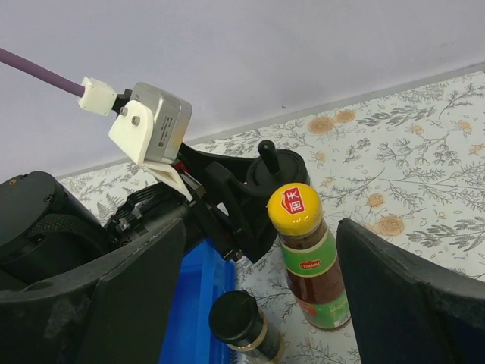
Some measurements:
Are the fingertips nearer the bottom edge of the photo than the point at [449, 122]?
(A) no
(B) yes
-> (B) yes
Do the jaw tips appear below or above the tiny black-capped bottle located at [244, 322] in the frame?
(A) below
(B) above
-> (B) above
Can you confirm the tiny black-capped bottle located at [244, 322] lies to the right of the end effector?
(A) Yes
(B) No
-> (B) No
